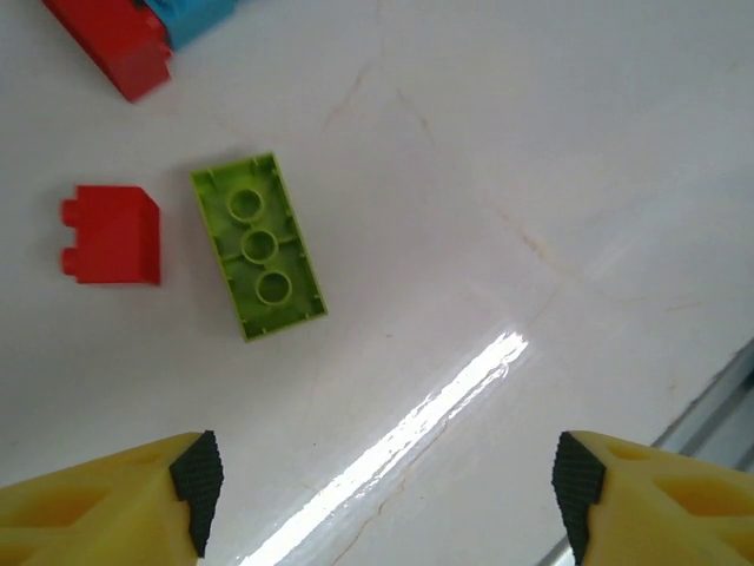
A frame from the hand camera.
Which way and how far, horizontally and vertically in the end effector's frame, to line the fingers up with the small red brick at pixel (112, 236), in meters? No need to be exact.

0.09 m left and 0.02 m up

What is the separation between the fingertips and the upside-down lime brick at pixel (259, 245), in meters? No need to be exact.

roughly 0.10 m

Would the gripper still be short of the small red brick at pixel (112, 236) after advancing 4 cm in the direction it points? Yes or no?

yes

